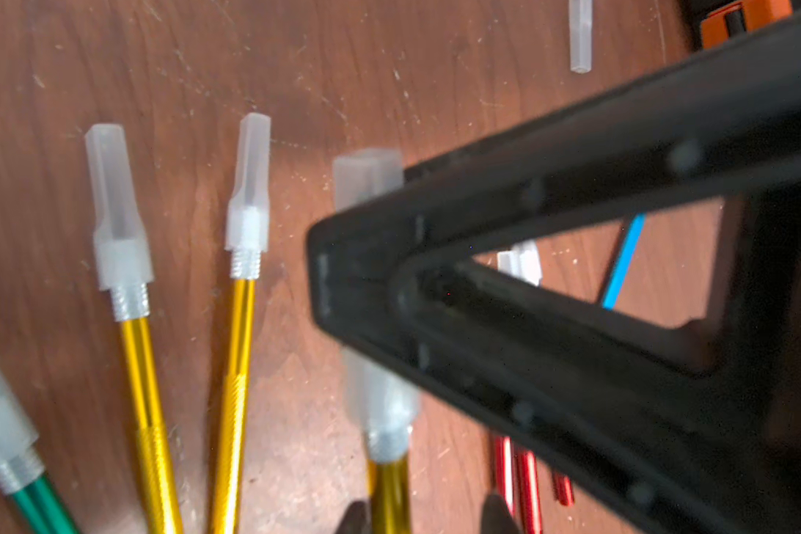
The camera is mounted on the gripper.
To aim the arm at the whitish protective cap located at x=121, y=238, jog it 80 mm to the left and 29 mm up.
The gripper's remaining advance to be level with the whitish protective cap located at x=121, y=238 is 52 mm.
